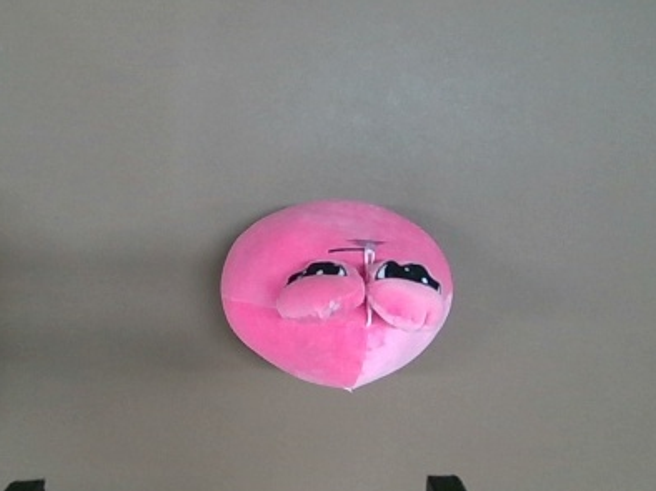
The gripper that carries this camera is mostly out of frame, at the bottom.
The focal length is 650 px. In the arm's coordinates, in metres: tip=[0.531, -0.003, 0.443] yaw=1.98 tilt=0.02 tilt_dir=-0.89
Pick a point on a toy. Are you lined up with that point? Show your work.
Toy: pixel (337, 290)
Where the gripper would land: (270, 279)
Error right in the image ~ 0.044 m
Error up in the image ~ 0.004 m
Image right, in the arm's axes = (cos(yaw), sin(yaw)) = (cos(1.98), sin(1.98)) = (-0.398, 0.917)
Image up, in the arm's axes = (-sin(yaw), cos(yaw)) = (-0.917, -0.398)
Move = error right * image right + error up * image up = 0.044 * (-0.398, 0.917) + 0.004 * (-0.917, -0.398) = (-0.021, 0.039) m
Goal = tip + move = (0.531, -0.003) + (-0.021, 0.039) = (0.510, 0.036) m
Distance to move = sqrt((-0.021)**2 + 0.039**2) = 0.044 m
Lined up (within 0.02 m)? 0.044 >= 0.02, so no
